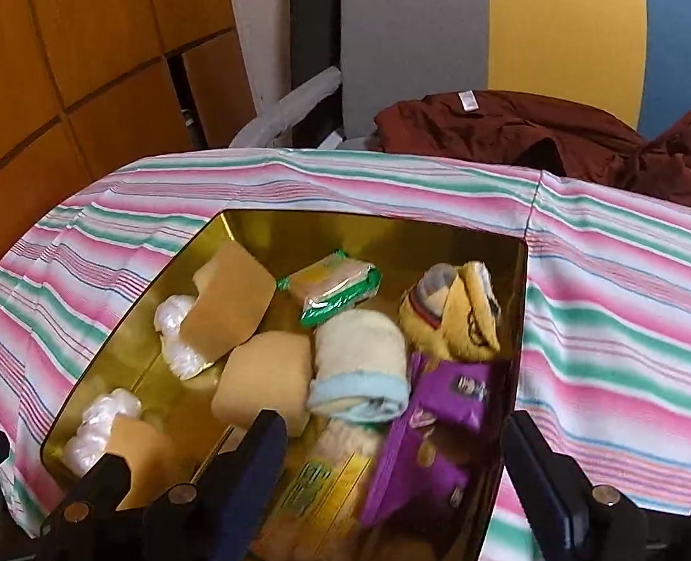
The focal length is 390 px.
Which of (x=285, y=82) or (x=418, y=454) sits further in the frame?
(x=285, y=82)

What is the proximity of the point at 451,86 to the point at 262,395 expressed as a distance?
0.865m

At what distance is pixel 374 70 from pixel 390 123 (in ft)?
0.665

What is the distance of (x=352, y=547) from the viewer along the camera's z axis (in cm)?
15.5

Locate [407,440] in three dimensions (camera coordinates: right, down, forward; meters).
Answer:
(0.029, 0.078, 0.177)

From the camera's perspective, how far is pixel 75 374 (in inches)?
12.16

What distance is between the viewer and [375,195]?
41.5 cm

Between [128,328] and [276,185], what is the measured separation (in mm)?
259

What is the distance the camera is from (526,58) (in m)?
0.720

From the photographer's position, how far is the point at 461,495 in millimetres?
159

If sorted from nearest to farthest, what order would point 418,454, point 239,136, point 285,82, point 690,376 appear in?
1. point 418,454
2. point 690,376
3. point 239,136
4. point 285,82

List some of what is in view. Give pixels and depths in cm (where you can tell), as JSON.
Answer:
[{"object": "yellow snack pack", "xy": [337, 280], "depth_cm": 24.8}, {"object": "maroon garment", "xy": [561, 134]}, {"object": "striped cloth", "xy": [687, 323], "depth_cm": 23.0}, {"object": "yellow sock", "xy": [458, 312], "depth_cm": 22.0}, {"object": "gold tin box", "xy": [248, 223], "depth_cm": 35.3}]

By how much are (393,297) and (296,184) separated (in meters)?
0.220

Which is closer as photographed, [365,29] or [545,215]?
[545,215]

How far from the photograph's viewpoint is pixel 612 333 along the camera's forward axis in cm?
23.4

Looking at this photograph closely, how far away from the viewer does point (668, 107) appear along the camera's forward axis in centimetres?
60.7

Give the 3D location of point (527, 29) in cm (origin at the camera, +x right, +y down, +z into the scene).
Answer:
(38.6, -58.3, 68.2)

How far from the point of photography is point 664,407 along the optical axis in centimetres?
18.8
